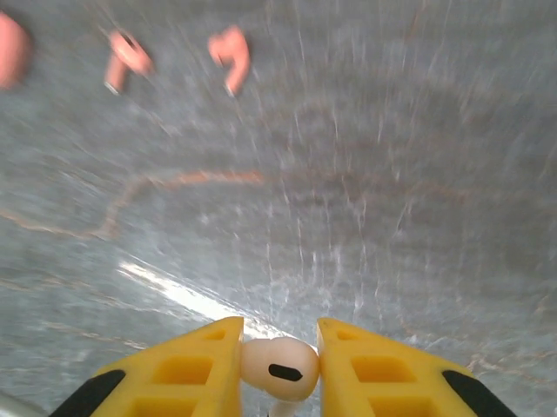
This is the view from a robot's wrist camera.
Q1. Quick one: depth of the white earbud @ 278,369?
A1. 8.1 cm

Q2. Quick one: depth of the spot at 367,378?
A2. 7.1 cm

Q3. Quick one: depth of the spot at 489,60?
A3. 17.8 cm

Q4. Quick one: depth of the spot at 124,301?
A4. 20.9 cm

